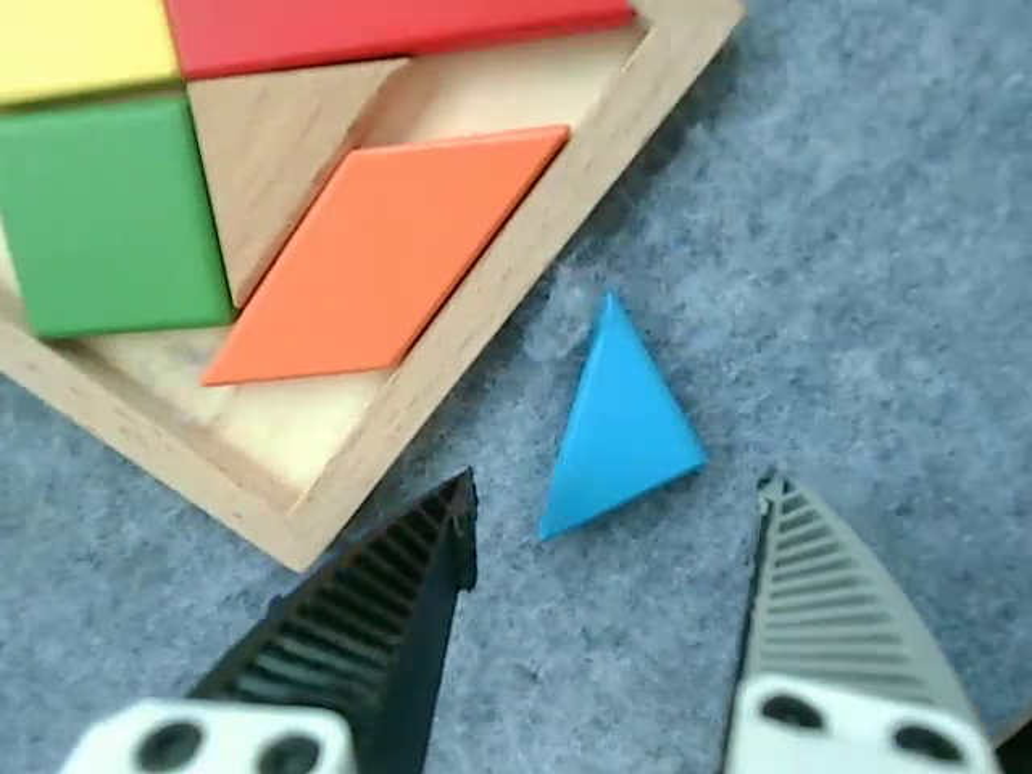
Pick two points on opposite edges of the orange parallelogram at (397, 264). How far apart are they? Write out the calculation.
Actual span ~ 2.6 cm
Opposite edges: (314, 202), (444, 300)
Span in pixels = sqrt((444 - 314)**2 + (300 - 202)**2) = 163 px
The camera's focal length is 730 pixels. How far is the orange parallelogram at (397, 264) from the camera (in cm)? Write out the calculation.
Distance from the camera = focal length * actual span / span in pixels = 730 * 2.6 / 163 = 11.6 cm
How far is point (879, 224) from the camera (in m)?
0.122
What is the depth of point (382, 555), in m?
0.108
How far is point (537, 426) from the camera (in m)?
0.136
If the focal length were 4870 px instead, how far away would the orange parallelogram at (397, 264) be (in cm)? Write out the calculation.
Distance from the camera = focal length * actual span / span in pixels = 4870 * 2.6 / 163 = 77.7 cm
